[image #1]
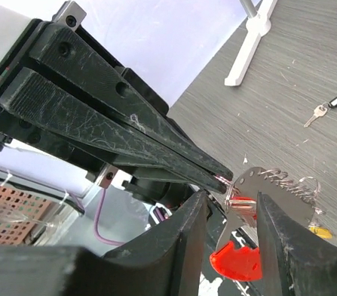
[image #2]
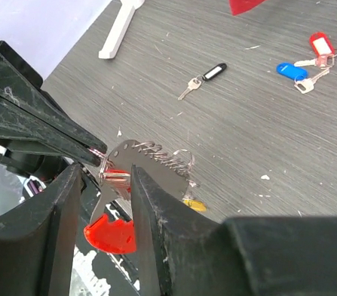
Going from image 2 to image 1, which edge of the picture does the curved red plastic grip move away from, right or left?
left
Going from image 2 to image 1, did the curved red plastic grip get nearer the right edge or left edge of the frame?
right edge
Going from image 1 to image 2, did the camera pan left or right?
right
